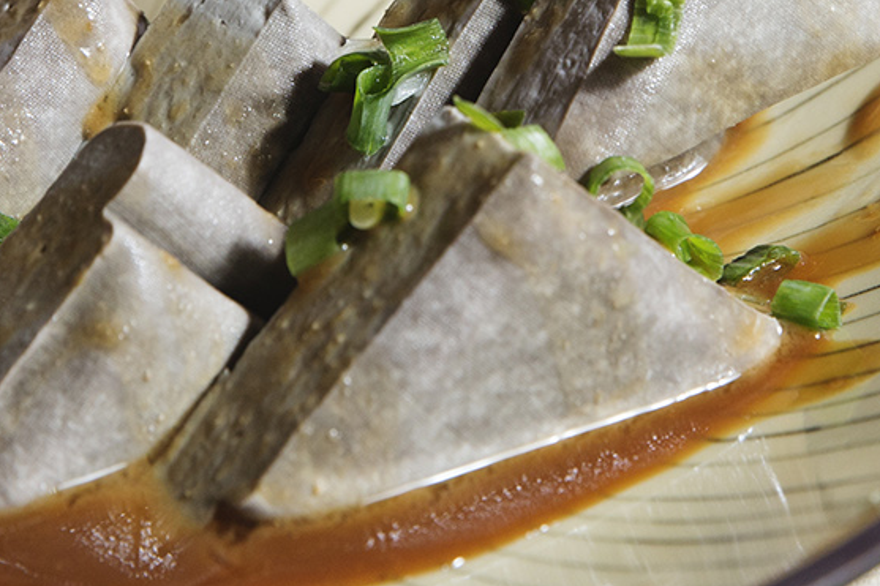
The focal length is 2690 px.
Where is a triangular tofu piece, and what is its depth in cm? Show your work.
Position in the image: (460, 343)
Opposite edges: (157, 458), (683, 267)
Apparent span = sqrt((683 - 157)^2 + (458 - 267)^2) = 560 px
Real span: about 5.0 cm
Distance from the camera = focal length * real span / apparent span = 2690 * 5.0 / 560 = 24.0 cm
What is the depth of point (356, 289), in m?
0.24
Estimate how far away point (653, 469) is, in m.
0.24
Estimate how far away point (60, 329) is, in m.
0.24
